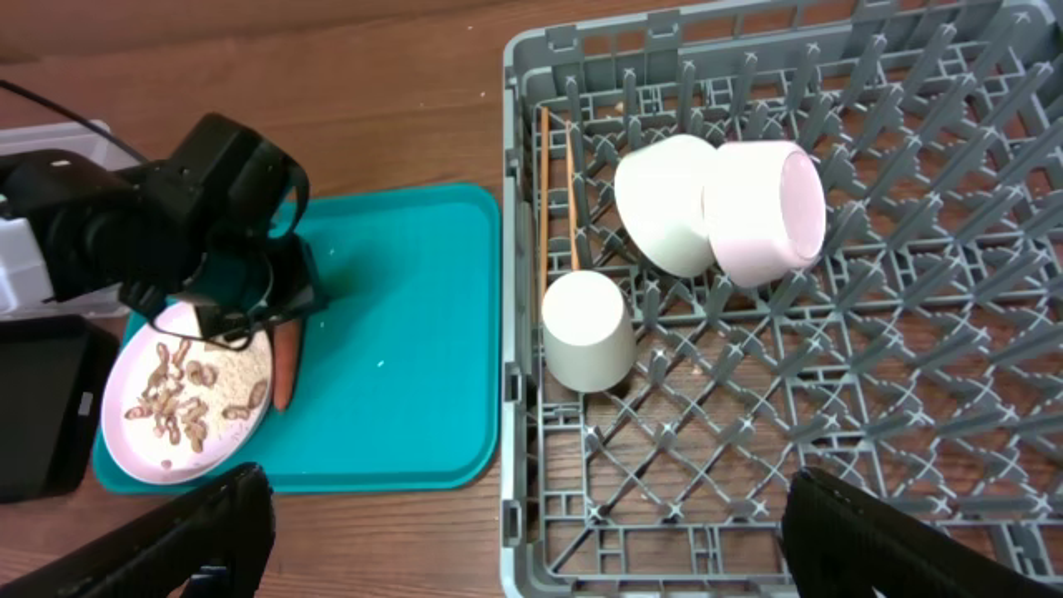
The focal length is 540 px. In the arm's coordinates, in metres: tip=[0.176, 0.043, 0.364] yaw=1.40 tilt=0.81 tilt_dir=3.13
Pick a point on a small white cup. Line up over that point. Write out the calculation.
Small white cup: at (588, 334)
Going straight down, the gripper lands at: (601, 501)
Gap right in the image ≈ -0.001 m
Gap up in the image ≈ 0.105 m
Image right, in the arm's axes = (cos(yaw), sin(yaw)) = (cos(1.40), sin(1.40)) = (0.170, 0.985)
Image up, in the arm's axes = (-sin(yaw), cos(yaw)) = (-0.985, 0.170)
Move = gap right × image right + gap up × image up = -0.001 × (0.170, 0.985) + 0.105 × (-0.985, 0.170) = (-0.104, 0.017) m
Goal = tip + move = (0.176, 0.043) + (-0.104, 0.017) = (0.072, 0.060) m
Length of the move = √((-0.104)² + 0.017²) = 0.105 m
Lined up to begin with (within 0.02 m)? 0.105 ≥ 0.02, so no
